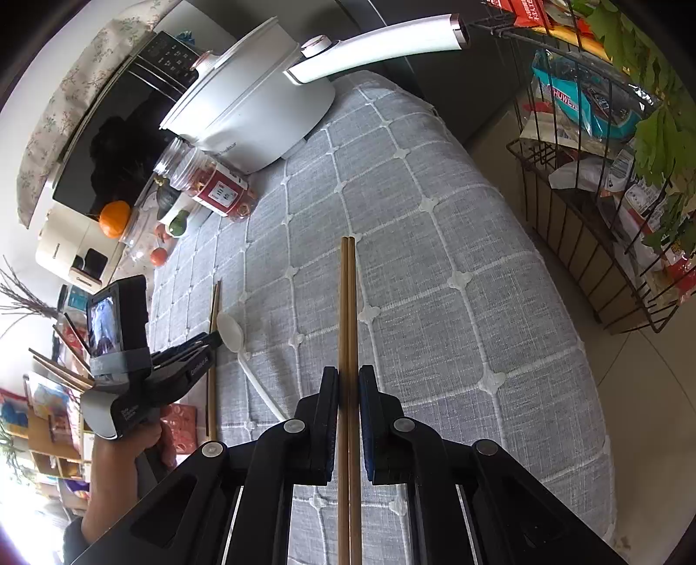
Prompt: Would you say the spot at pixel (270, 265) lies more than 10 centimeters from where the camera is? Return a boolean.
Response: True

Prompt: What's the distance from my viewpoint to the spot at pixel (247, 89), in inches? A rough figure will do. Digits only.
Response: 9

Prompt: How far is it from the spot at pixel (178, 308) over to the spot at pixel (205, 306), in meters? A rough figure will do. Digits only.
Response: 0.10

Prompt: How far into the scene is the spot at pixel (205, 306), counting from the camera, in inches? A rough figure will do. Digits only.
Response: 13

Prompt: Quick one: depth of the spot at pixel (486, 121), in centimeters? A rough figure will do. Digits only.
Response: 48

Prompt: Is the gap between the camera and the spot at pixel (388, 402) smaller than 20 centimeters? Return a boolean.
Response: True

